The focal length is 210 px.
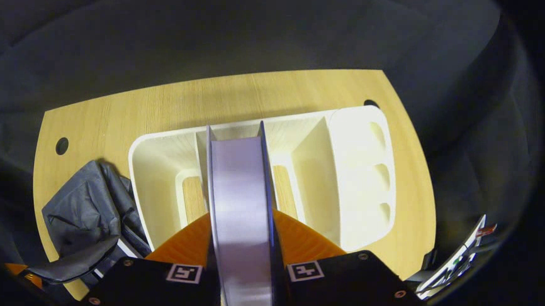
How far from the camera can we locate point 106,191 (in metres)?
0.288

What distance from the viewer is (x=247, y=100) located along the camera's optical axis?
0.448m

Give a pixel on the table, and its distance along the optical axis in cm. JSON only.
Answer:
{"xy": [135, 110], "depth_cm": 40.2}

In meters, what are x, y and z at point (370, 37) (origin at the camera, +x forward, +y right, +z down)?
(0.359, 0.249, -0.290)

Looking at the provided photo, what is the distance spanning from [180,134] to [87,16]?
26.4cm

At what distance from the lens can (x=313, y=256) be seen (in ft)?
0.288

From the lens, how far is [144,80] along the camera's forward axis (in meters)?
0.370

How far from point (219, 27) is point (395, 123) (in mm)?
522

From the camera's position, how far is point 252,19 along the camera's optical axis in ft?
0.865

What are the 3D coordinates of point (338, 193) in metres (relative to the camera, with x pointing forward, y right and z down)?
(0.252, 0.088, 0.061)

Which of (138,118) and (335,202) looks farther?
(138,118)

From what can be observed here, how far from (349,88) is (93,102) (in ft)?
2.380

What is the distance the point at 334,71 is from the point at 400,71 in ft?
0.955

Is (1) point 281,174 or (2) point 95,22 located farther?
(1) point 281,174

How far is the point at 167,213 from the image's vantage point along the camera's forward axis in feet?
0.945

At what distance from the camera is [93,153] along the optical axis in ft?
1.135

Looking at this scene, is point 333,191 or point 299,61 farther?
point 299,61

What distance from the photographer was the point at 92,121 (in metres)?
0.369
